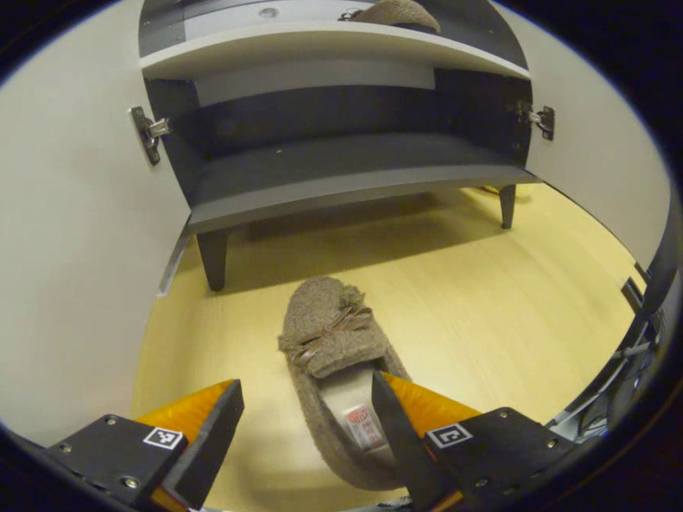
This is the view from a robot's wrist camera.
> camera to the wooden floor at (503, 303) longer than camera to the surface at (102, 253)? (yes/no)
Yes
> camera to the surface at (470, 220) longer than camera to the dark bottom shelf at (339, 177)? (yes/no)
Yes
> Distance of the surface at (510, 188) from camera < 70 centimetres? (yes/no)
Yes
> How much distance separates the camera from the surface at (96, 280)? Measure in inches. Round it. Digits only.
3
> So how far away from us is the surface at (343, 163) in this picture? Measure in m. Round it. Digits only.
0.28
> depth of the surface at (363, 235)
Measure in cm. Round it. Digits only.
37
